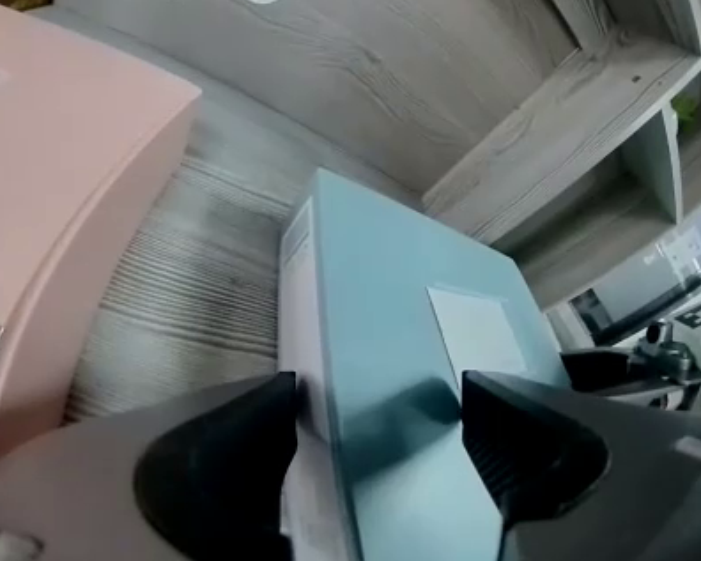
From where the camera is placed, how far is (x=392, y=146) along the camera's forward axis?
0.985 ft

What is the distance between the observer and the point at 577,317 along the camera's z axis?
8.445 ft

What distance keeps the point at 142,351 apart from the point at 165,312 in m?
0.021

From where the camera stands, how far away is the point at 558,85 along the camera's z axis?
19.3 centimetres

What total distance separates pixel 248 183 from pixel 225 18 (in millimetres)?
190

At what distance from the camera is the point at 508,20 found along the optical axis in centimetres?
16.7

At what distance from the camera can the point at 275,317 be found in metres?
0.146

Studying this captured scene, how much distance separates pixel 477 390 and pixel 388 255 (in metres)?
0.063

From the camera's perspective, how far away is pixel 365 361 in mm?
89

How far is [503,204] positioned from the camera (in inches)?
9.32

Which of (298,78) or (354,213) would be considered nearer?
(354,213)

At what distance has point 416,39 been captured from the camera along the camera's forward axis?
19.8 centimetres

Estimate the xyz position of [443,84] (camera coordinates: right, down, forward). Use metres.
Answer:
(0.099, -0.214, 0.235)

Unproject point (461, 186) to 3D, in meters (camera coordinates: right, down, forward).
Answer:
(0.136, -0.115, 0.298)

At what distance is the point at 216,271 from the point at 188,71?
0.230m

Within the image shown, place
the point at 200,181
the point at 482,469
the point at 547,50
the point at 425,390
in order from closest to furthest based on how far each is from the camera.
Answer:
the point at 482,469
the point at 425,390
the point at 200,181
the point at 547,50

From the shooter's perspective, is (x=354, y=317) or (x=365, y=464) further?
(x=354, y=317)

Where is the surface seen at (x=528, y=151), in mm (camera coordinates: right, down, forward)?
(183, -131, 221)

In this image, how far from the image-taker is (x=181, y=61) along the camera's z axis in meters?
0.204

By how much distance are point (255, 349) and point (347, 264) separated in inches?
2.69

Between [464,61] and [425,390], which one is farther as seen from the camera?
[464,61]

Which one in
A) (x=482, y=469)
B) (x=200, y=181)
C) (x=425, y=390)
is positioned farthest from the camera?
(x=200, y=181)

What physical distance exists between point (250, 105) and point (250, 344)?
0.239 m
